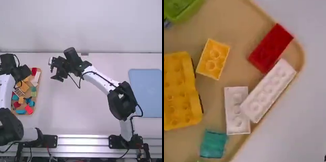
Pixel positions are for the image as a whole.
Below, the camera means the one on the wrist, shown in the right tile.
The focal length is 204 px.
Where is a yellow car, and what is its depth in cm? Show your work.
Position in the image: (175, 89)
Edges: (166, 54), (181, 128)
Apparent size = √((181 - 166)² + (128 - 54)²) = 76 px
Actual size ≈ 9.7 cm
Depth = focal length × actual size / apparent size = 204 × 9.7 / 76 = 26.0 cm
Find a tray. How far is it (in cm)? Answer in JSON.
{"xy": [231, 17], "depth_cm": 29.7}
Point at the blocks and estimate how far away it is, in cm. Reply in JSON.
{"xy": [267, 89], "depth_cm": 27.9}
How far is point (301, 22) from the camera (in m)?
0.315
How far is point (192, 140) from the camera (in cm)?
27.8
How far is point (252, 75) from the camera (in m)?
0.294
